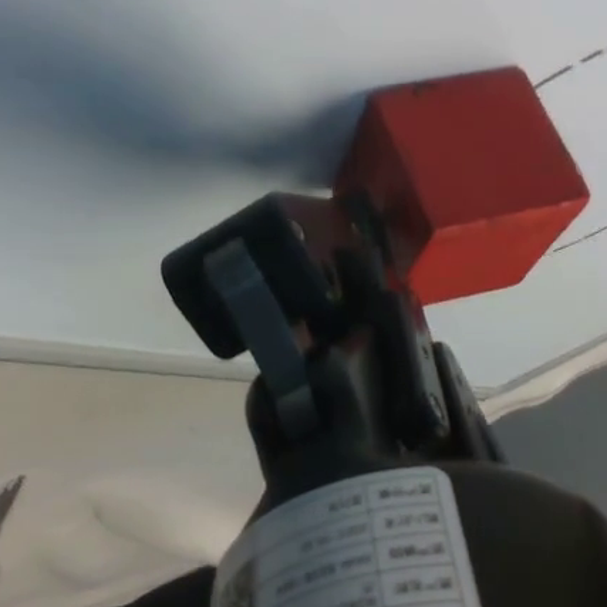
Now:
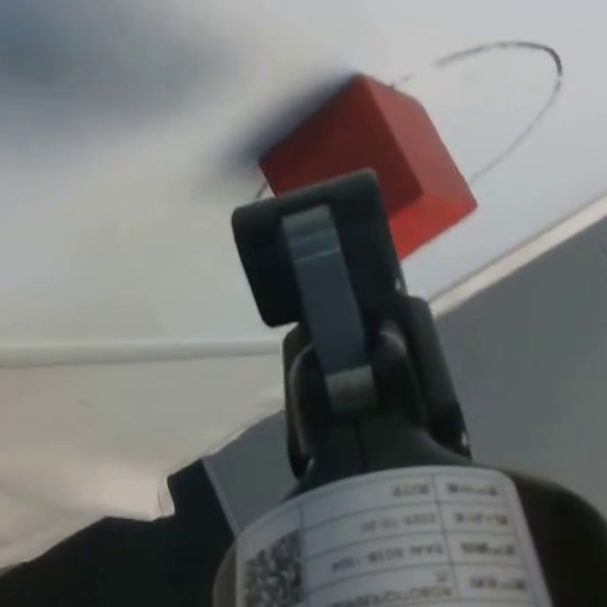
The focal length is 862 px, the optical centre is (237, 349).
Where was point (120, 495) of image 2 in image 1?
[220, 543]
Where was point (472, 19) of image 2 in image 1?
out of view
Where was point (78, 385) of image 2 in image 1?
[192, 409]
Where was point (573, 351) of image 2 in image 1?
out of view
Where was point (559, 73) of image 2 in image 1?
out of view
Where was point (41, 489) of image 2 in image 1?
[141, 526]
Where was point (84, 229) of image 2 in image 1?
[225, 208]
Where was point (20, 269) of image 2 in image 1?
[150, 252]
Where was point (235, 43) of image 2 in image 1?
out of view
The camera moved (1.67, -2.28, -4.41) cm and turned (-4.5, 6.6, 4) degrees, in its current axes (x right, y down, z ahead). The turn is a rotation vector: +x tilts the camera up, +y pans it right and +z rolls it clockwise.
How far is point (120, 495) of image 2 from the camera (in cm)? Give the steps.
Match in image 1: (220, 543)
Lens distortion: small
Without the rotation = (220, 543) rotated by (4.5, -6.6, -4) degrees = (132, 478)
Disparity in y = 478 - 495 = -17 px
Pixels from centre = 478 - 349 = 129 px
Depth = (focal length * move down - pixels from centre * move ahead) / disparity = (862 * (-2.28) - 129 * (-4.41)) / (-17) = (-1965.36 - (-568.89)) / (-17) = -1396.47 / (-17) = 82.1 cm
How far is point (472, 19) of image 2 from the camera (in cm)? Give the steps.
Match in image 1: out of view, so can't triangulate
Depth by eye: about 29.9 cm
